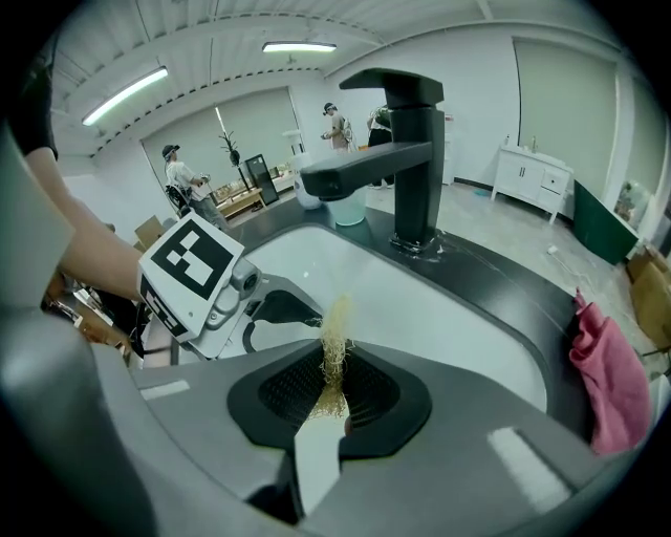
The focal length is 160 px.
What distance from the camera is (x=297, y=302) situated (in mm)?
200

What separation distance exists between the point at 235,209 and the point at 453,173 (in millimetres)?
4098

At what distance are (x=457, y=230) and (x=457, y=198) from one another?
87.7cm

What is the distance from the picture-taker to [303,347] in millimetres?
83

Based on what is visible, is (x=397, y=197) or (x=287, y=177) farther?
(x=287, y=177)

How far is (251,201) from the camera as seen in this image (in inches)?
106.89

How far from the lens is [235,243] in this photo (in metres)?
0.141

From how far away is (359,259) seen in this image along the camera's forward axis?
0.233m

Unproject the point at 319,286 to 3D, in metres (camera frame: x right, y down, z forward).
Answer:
(-0.024, 0.036, 0.235)

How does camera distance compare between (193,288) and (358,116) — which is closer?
(193,288)

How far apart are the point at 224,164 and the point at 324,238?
419.0 centimetres

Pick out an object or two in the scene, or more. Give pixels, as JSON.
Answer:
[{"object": "sponge", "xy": [339, 325]}]

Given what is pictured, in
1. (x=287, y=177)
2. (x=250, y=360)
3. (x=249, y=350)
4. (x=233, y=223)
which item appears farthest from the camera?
(x=287, y=177)

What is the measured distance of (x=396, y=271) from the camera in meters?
0.194

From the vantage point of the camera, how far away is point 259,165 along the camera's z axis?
9.264 feet

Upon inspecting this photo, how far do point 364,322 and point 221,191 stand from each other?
4298 mm

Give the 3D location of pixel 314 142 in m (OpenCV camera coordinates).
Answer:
(-0.569, -3.245, 3.638)

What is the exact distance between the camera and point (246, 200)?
105.34 inches
